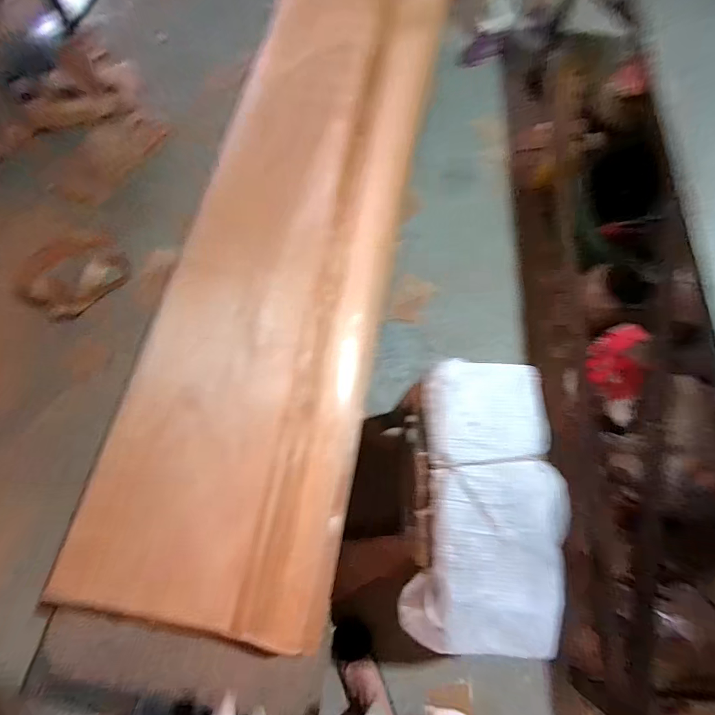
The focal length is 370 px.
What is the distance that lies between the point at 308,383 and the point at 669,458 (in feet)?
2.737

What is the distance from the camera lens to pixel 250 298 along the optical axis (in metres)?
0.886

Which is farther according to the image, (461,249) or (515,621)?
(461,249)

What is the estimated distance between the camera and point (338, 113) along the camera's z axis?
107.5cm

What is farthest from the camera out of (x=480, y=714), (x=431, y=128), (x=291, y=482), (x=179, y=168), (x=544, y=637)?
(x=179, y=168)

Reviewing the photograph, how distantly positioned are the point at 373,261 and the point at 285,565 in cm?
72.9

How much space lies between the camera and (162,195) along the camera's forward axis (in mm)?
1542

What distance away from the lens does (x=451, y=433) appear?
24.31 inches

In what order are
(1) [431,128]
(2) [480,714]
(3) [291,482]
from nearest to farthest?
(3) [291,482] → (2) [480,714] → (1) [431,128]

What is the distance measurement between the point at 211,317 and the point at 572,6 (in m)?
1.581

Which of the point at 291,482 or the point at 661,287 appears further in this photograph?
the point at 661,287

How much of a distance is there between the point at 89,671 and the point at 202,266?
0.941 metres

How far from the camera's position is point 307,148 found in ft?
3.374

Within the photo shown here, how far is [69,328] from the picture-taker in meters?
1.184

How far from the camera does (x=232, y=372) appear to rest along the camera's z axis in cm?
83.4

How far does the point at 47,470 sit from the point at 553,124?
2.167 m

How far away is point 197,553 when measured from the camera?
73.3cm

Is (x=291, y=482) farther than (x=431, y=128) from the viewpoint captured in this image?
No

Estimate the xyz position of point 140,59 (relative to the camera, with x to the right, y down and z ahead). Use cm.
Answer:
(-86.8, -119.1, 148.7)

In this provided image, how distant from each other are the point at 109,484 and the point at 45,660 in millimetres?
481

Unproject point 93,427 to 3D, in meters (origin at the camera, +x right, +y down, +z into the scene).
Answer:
(-0.992, 0.264, 1.400)

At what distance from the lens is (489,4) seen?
5.059 feet

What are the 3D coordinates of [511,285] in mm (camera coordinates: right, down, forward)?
(489, -227, 1179)
